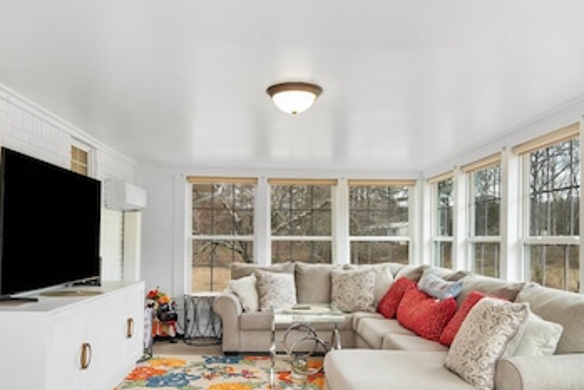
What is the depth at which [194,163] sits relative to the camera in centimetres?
646

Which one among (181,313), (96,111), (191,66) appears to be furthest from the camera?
(181,313)

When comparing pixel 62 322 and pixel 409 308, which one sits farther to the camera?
pixel 409 308

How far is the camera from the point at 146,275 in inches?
255

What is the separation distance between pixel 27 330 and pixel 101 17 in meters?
1.70

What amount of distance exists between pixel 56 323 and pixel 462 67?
276 centimetres

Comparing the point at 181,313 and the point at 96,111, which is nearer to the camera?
the point at 96,111

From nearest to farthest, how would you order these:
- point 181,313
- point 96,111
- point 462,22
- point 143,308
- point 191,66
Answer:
point 462,22, point 191,66, point 96,111, point 143,308, point 181,313

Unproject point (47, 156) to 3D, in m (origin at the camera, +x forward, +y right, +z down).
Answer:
(3.98, -1.94, -0.29)

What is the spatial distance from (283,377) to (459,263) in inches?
98.6

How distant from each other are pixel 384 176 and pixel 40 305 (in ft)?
15.9

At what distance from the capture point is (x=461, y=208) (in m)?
5.66

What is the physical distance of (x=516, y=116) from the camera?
13.1 ft

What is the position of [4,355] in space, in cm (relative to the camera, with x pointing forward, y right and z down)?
(266, -158, 89)

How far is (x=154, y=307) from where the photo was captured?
18.8ft

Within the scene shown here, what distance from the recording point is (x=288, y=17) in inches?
87.7

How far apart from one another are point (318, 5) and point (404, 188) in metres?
5.17

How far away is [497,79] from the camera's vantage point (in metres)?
3.10

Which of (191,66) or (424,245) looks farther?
(424,245)

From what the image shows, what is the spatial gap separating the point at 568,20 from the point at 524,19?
0.67 feet

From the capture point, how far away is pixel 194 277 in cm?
665

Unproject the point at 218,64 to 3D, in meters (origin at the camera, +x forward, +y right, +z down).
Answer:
(2.81, -0.41, -0.71)

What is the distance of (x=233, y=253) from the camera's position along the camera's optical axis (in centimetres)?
672
